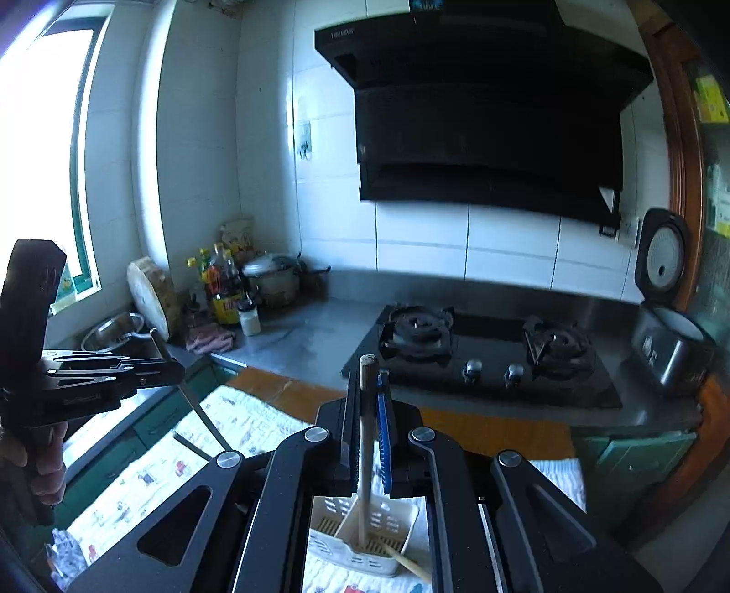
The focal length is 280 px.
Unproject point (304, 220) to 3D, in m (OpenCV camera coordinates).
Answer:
(-0.240, -0.365, 1.078)

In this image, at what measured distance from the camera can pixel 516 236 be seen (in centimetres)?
82.1

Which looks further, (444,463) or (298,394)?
(298,394)

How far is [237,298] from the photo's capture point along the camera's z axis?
0.893 meters

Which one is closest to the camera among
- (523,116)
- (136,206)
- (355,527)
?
(355,527)

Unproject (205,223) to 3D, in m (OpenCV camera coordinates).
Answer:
(-0.645, -0.358, 0.984)

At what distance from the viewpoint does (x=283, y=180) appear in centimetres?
103.8

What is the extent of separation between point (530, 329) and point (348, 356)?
0.550 m

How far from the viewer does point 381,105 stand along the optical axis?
0.712 meters

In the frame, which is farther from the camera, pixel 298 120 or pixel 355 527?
pixel 298 120

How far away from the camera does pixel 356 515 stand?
242mm

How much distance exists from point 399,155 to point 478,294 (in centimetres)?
53.6

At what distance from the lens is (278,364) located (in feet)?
2.378

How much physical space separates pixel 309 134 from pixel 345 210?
34.8 centimetres

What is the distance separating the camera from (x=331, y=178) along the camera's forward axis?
0.969 m

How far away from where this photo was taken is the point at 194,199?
0.902m

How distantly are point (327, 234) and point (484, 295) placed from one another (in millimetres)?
630

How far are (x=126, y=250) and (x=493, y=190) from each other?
4.603 feet

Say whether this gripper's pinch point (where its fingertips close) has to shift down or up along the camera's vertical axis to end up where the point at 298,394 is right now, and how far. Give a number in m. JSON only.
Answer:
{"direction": "down", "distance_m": 0.151}

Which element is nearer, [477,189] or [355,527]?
[355,527]

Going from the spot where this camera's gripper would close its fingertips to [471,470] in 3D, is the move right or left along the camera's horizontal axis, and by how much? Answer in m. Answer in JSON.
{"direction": "right", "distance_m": 0.031}

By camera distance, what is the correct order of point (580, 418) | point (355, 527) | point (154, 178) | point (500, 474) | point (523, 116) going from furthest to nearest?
1. point (154, 178)
2. point (523, 116)
3. point (580, 418)
4. point (355, 527)
5. point (500, 474)

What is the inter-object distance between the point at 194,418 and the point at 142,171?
951 mm

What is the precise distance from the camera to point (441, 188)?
0.797 meters

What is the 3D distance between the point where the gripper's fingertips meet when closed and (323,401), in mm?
479

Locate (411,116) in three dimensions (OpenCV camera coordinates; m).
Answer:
(0.147, -0.592, 0.701)

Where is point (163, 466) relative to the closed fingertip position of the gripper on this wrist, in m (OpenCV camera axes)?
(-0.382, 0.260, 0.241)
